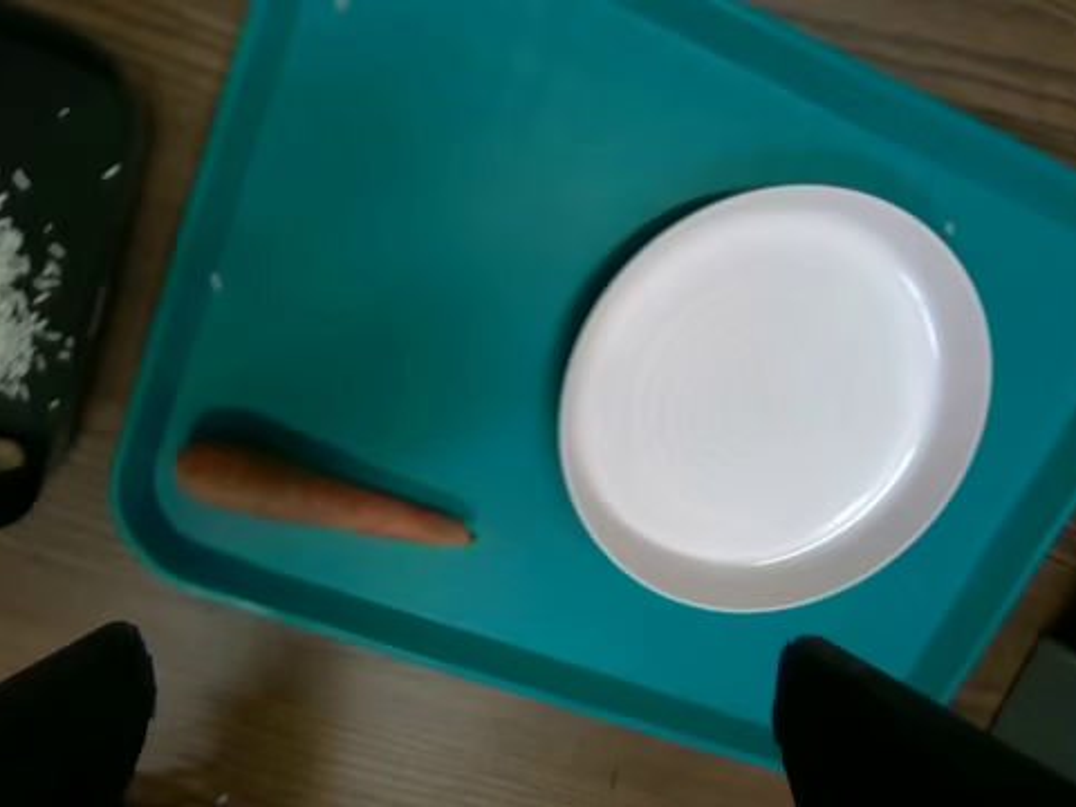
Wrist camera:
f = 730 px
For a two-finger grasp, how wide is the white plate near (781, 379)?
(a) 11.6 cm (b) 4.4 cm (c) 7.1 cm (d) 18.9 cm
d
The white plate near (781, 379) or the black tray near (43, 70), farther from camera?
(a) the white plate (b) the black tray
a
